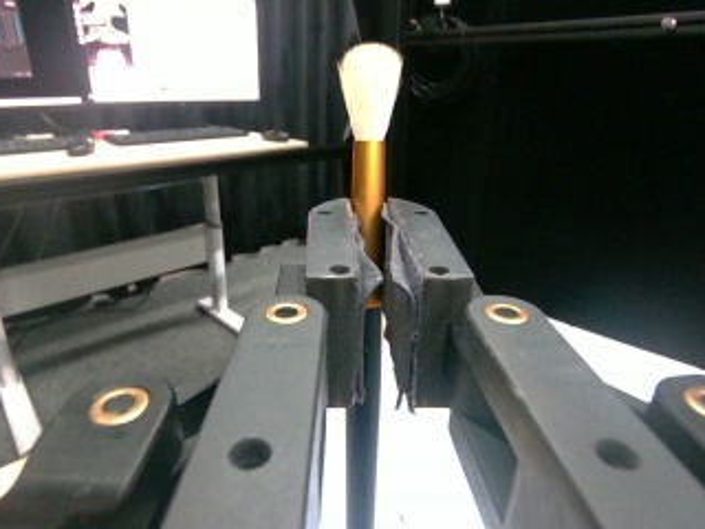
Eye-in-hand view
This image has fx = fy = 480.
How much depth separates the brush at (369, 166) from the surface at (435, 501)? Don't use digits.
=> Twenty-two centimetres
Which has the larger distance to the camera, the surface at (159, 201) or the surface at (514, 413)?
=> The surface at (159, 201)
What's the z-distance of the surface at (14, 254) from the camera? Don't use digits.
=> One hundred sixty-five centimetres
Between the surface at (230, 122) and the surface at (408, 128), which is nearer the lens?
=> The surface at (408, 128)
distance the surface at (159, 201) and the brush at (369, 166)
Don't use digits.
=> Two hundred ten centimetres
what is distance of the surface at (419, 153) to the camera
Don't use digits.
=> One hundred forty-four centimetres
